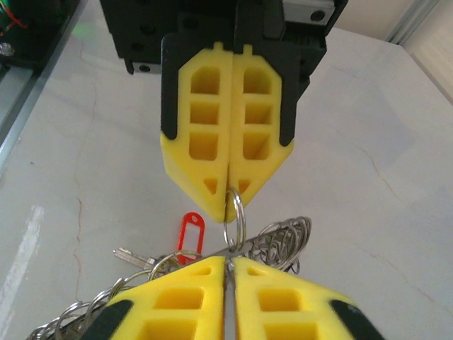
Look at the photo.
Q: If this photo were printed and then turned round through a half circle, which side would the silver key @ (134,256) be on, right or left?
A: Right.
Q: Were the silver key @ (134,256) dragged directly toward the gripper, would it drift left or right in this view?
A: Right.
